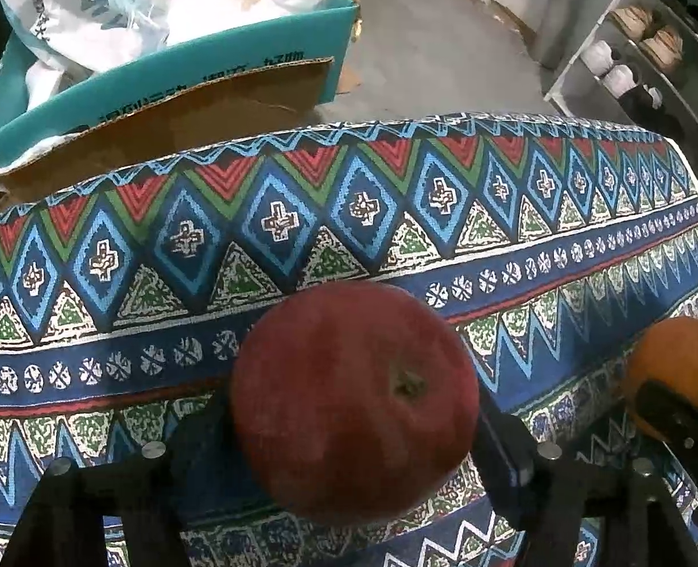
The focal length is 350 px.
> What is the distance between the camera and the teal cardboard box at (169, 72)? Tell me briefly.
Depth: 21.0cm.
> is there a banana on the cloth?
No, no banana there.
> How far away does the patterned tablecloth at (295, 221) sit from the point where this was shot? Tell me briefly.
I'd estimate 13.4cm.
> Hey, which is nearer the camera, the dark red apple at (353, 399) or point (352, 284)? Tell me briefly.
The dark red apple at (353, 399) is nearer.
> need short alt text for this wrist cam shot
Gripper over fruit on a patterned cloth
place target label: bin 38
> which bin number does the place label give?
The label says bin 38.
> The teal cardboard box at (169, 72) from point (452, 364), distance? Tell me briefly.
Estimated: 27.7cm.
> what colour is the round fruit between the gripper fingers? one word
Red
